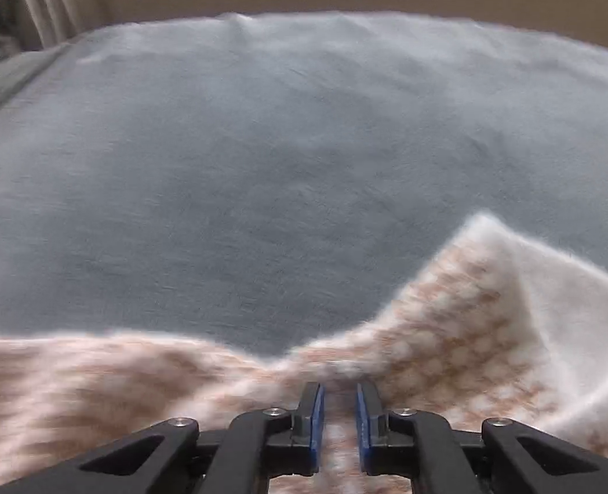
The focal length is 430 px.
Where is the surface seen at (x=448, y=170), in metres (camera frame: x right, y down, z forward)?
(0.083, -0.045, 0.240)

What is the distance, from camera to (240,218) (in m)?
0.237

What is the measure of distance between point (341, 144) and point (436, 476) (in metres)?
0.226

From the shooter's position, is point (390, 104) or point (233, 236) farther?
point (390, 104)

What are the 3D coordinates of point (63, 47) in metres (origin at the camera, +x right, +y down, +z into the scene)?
(-0.331, -0.277, 0.483)

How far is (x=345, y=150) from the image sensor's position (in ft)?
0.857

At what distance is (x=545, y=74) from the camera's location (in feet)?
1.001

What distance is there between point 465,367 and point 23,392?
0.190m

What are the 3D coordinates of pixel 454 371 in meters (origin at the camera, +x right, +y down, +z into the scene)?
(0.051, 0.042, 0.138)

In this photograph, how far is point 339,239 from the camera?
21.8 centimetres

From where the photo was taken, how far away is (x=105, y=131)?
1.057ft

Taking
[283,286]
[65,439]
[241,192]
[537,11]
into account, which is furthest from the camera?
[537,11]

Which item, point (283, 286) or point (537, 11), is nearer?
point (283, 286)

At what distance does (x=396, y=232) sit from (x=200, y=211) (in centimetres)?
11.0

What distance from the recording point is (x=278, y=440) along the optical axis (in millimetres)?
86

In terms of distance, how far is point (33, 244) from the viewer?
252mm

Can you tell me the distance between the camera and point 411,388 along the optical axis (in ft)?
0.447

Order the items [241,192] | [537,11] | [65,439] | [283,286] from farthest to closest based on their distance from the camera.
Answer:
[537,11], [241,192], [283,286], [65,439]

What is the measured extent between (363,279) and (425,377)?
0.236ft

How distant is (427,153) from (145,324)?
0.609 ft

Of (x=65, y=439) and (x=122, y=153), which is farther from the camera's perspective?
(x=122, y=153)

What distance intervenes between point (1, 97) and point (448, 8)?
0.945 m

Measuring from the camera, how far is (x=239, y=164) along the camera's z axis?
0.266 metres
